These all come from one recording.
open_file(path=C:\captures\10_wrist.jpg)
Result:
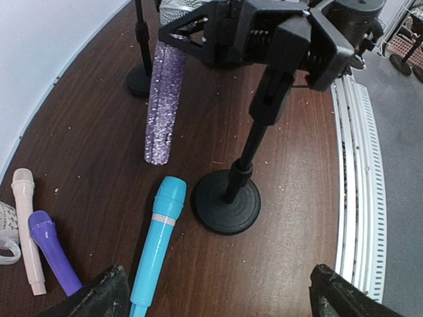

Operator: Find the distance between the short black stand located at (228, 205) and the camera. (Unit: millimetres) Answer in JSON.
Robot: {"value_mm": 343}
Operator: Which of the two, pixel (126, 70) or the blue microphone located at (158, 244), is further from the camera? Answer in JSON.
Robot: {"value": "pixel (126, 70)"}
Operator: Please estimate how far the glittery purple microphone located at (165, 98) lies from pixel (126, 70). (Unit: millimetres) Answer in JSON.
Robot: {"value_mm": 303}
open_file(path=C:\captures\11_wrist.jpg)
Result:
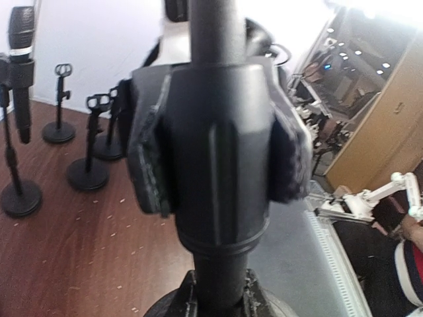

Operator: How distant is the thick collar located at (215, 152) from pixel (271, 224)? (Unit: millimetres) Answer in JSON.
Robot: {"value_mm": 671}
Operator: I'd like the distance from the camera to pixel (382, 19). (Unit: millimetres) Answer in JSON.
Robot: {"value_mm": 2097}
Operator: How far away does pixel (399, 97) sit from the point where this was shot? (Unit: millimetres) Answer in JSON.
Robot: {"value_mm": 1962}
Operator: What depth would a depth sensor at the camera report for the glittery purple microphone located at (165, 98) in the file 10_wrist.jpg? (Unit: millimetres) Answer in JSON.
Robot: {"value_mm": 261}
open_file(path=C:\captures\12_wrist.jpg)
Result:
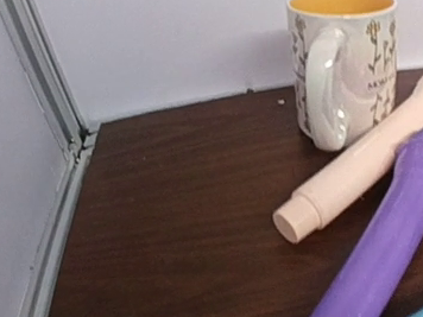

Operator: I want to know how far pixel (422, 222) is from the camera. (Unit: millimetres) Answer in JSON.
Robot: {"value_mm": 215}
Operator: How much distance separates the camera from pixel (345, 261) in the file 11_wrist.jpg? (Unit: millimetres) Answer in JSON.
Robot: {"value_mm": 659}
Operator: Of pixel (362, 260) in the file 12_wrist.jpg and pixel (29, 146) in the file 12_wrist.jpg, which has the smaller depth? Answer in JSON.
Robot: {"value": "pixel (362, 260) in the file 12_wrist.jpg"}
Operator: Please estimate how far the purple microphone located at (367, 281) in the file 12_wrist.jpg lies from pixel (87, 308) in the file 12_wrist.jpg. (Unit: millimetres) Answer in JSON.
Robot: {"value_mm": 181}
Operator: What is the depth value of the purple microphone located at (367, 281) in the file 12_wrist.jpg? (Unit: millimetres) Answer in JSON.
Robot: {"value_mm": 190}
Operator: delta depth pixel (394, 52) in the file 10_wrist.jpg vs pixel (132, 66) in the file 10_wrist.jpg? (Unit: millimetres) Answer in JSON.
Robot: {"value_mm": 158}
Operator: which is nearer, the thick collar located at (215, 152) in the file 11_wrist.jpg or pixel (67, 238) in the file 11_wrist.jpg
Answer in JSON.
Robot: {"value": "thick collar located at (215, 152) in the file 11_wrist.jpg"}
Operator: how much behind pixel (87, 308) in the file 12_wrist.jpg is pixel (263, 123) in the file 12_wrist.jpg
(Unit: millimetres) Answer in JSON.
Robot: {"value_mm": 133}
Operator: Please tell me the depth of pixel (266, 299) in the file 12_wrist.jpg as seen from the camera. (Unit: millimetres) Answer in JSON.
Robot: {"value_mm": 231}
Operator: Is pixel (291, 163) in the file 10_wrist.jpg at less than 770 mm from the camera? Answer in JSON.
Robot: {"value": true}
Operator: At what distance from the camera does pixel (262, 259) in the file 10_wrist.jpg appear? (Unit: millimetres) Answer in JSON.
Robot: {"value_mm": 328}
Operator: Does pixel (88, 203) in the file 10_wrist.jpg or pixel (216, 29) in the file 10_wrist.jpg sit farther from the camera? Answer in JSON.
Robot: {"value": "pixel (88, 203) in the file 10_wrist.jpg"}
